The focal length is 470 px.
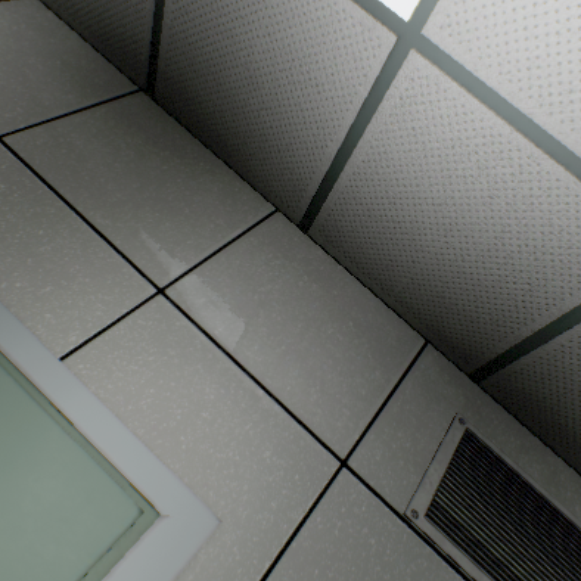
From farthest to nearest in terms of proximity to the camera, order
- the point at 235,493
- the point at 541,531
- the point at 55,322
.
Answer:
the point at 541,531 > the point at 55,322 > the point at 235,493

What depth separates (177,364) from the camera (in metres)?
1.69

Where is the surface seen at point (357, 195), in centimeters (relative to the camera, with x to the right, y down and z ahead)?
(27, -38, 185)

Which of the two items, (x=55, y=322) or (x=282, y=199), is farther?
(x=282, y=199)

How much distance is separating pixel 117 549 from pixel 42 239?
42.2 inches

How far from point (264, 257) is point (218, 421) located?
73cm

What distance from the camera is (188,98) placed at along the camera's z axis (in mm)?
2141

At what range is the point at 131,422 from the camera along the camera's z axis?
1.55 metres

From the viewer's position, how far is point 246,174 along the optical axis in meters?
2.19

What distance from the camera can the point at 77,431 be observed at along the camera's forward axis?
58.6 inches

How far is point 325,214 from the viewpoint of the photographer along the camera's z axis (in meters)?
2.02

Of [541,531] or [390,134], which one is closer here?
[390,134]

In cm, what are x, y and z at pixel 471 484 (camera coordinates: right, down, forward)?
(69, 73, 178)

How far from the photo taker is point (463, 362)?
6.57ft

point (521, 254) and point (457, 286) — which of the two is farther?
point (457, 286)

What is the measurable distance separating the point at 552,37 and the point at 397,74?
18.2 inches

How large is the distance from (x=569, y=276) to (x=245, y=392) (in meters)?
1.17

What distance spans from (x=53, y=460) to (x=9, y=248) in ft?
2.50

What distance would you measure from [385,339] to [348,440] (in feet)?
1.58

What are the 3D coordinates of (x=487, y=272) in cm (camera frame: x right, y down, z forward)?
(72, -7, 168)

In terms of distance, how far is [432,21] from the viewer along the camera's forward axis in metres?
1.31

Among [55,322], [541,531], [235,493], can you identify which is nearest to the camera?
[235,493]

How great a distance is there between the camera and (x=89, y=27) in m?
2.29
